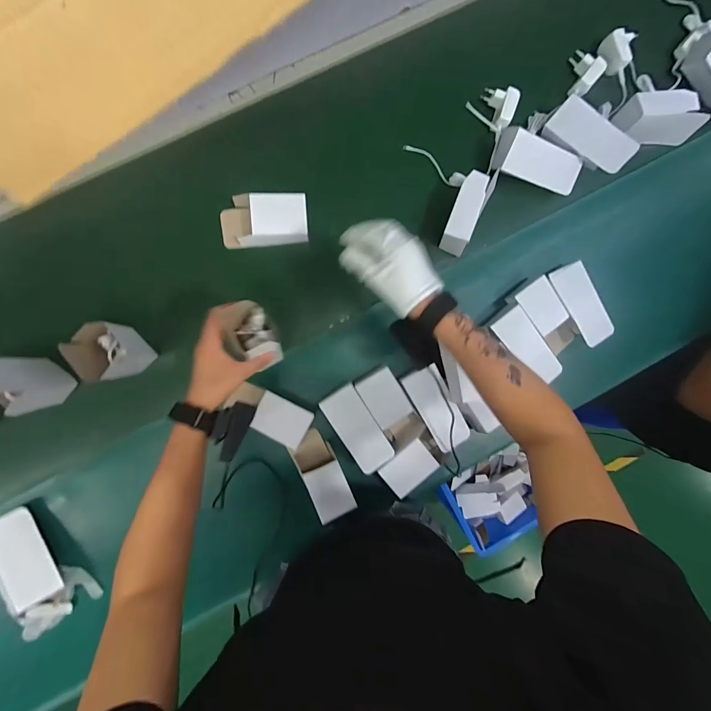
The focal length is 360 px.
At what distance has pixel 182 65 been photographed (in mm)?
177

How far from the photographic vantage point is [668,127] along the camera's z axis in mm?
632

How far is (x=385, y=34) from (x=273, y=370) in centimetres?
61.7

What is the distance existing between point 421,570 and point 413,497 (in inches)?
5.44

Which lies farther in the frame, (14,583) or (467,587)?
(14,583)

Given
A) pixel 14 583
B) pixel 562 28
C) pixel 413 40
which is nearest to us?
pixel 14 583

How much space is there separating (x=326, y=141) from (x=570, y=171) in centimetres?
45.9

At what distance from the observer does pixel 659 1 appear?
67.7 centimetres

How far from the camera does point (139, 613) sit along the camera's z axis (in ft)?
1.108

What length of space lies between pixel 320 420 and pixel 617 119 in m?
0.760

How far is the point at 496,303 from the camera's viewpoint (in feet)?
2.166

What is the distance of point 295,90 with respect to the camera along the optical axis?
67.4 cm

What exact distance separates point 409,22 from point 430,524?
33.57 inches

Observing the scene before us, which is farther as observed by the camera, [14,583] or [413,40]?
[413,40]

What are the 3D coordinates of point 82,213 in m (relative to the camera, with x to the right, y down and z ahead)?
(-0.449, -0.233, 0.586)

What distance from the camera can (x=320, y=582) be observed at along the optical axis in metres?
0.545

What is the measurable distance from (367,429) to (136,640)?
1.221 ft

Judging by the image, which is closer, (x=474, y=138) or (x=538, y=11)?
(x=474, y=138)

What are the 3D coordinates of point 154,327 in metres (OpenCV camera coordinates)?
(-0.390, -0.055, 0.694)

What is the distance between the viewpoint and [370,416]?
593 millimetres

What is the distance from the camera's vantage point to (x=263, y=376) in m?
0.601

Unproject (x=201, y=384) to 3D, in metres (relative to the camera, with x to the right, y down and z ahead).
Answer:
(-0.184, 0.035, 0.425)

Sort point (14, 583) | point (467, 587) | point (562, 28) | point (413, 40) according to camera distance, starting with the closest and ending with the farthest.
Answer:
point (467, 587) → point (14, 583) → point (413, 40) → point (562, 28)
